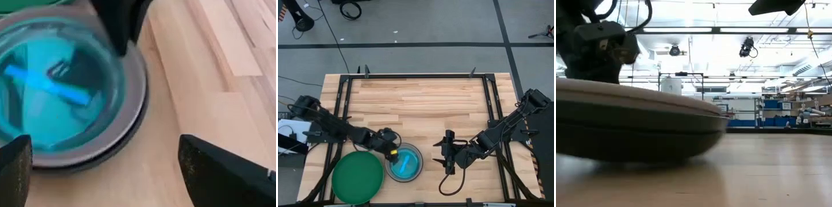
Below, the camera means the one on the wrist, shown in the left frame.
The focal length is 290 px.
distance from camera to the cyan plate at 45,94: 0.283 m.
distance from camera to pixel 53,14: 0.303 m.
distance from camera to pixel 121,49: 0.308 m.
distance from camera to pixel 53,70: 0.294 m.
